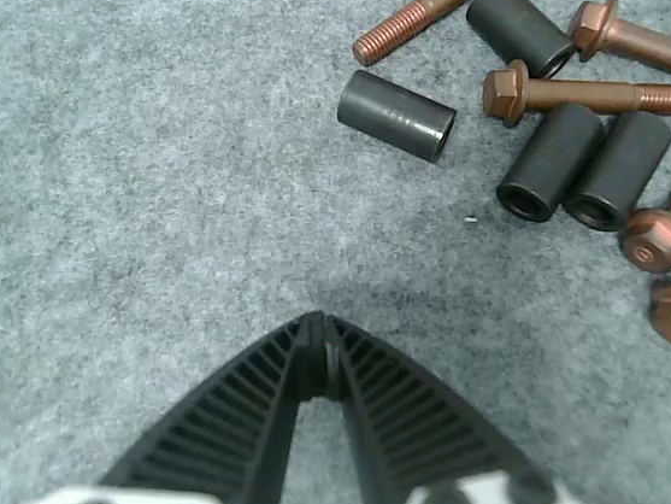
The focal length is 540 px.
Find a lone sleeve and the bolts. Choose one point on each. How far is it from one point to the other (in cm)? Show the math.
Lone sleeve: at (396, 116), depth: about 16.4 cm
Bolts: at (599, 95), depth: about 17.0 cm
Gap in the image plane: about 6.4 cm
Depth gap = 17.0 - 16.4 = 0.6 cm
Total distance = sqrt(gap in the image plane^2 + depth gap^2) = sqrt(6.4^2 + 0.6^2) = 6.4 cm
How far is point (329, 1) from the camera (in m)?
0.197
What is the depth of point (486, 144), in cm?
17.7
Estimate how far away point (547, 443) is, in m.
0.148
